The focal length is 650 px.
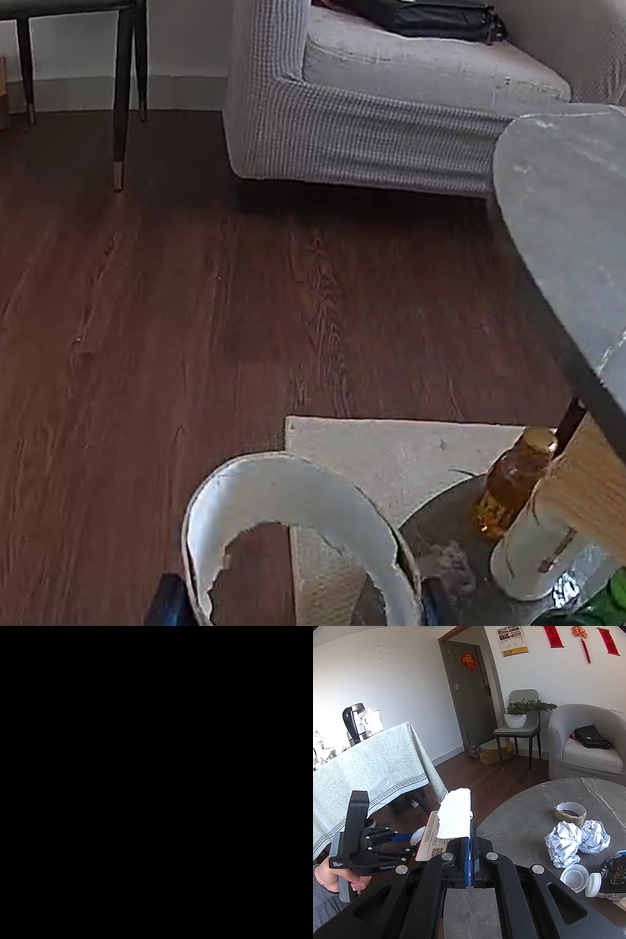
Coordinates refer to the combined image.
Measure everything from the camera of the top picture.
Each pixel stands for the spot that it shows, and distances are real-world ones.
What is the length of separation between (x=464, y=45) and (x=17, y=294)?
90.2cm

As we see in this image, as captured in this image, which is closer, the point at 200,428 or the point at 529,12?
the point at 200,428

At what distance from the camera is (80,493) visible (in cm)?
70.0

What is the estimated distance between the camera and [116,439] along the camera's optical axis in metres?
0.770

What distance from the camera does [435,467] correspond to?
795mm

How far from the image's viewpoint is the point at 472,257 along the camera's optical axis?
121.1 centimetres

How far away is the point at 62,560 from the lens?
0.628 meters

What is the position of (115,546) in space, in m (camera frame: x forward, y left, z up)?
(0.652, 0.218, -0.250)

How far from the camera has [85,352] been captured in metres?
0.887

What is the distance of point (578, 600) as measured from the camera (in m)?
0.414

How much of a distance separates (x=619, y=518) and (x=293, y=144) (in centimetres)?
89.5

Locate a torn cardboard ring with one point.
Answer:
(298,606)

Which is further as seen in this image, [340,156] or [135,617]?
[340,156]

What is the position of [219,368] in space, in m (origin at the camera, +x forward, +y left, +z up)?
(0.894, 0.130, -0.075)

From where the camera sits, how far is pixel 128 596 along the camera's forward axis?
1.992ft

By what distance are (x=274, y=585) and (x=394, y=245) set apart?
72.8cm

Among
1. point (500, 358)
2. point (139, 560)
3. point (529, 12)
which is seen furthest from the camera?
point (529, 12)

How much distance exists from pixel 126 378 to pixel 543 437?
0.567 m
